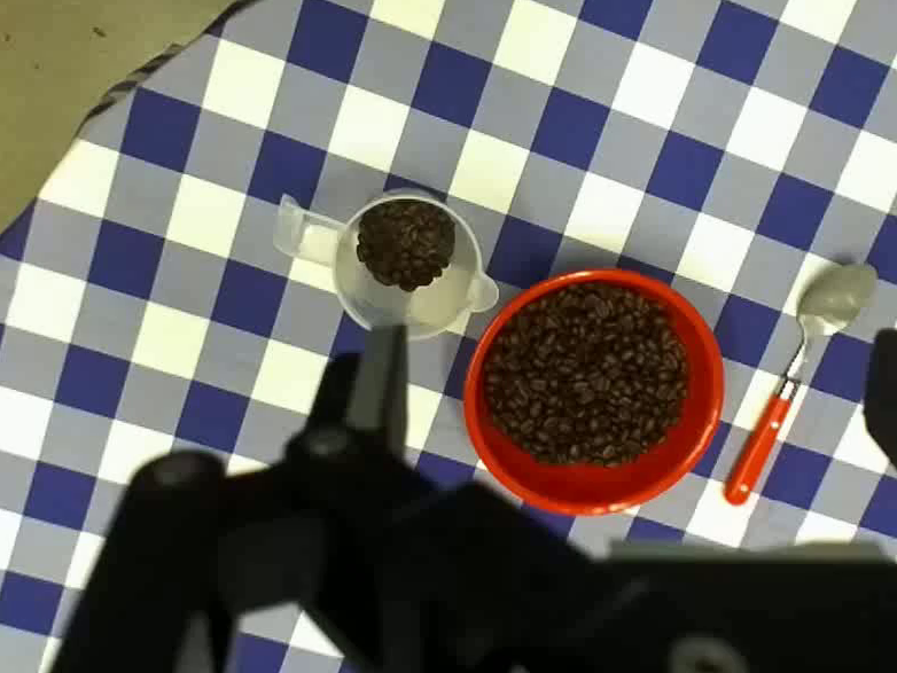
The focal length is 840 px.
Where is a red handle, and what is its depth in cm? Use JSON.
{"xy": [742, 480], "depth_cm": 59.7}
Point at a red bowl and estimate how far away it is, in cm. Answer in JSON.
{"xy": [569, 488], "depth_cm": 55.7}
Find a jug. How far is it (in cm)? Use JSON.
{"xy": [314, 236], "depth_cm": 54.4}
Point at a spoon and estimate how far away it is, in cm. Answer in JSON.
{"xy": [834, 297], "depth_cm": 57.3}
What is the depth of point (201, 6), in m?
1.226
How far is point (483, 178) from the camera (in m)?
0.547
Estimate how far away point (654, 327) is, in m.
0.551
